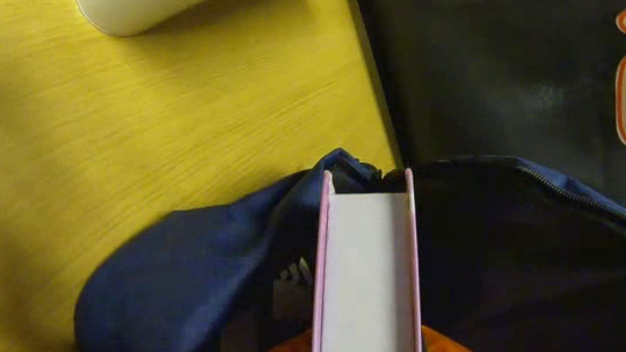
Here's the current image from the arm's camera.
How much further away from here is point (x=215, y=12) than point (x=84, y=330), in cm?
11.3 cm
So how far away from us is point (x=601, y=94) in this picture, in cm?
34.2 cm
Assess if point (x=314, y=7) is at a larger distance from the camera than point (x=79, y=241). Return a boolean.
true
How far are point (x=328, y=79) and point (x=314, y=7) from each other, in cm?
9.3 cm
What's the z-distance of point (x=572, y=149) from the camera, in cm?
39.9 cm
